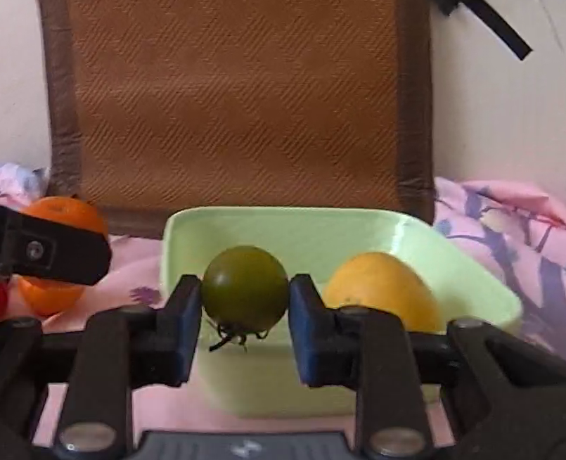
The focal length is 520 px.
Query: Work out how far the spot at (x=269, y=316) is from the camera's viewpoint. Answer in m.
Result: Roughly 0.145 meters.
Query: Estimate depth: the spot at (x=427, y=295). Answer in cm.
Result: I'd say 25.1 centimeters.
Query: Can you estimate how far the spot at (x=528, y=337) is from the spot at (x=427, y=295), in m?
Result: Roughly 0.112 meters in a straight line.
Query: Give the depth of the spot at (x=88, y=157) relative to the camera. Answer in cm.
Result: About 51.4 centimeters.
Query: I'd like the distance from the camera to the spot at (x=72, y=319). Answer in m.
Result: The camera is 0.289 meters from the spot at (x=72, y=319).
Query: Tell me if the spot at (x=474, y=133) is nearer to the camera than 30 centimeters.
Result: nope
